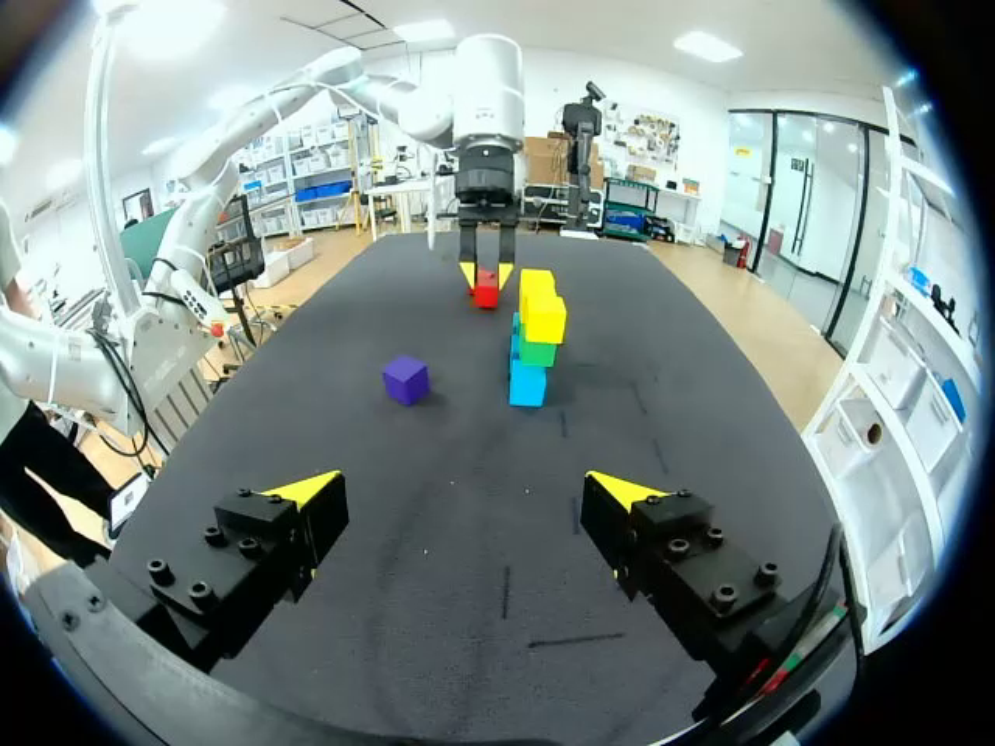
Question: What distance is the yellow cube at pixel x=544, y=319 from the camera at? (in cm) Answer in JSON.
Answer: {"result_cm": 25.6}

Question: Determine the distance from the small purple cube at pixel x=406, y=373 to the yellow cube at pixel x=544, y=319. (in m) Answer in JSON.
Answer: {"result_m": 0.127}

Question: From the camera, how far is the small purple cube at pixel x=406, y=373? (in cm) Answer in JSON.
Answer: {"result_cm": 28.4}

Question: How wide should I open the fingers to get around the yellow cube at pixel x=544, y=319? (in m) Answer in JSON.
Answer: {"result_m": 0.033}

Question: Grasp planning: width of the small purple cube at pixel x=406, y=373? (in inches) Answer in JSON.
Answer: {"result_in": 1.6}

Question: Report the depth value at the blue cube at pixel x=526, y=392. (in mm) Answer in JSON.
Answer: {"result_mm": 287}

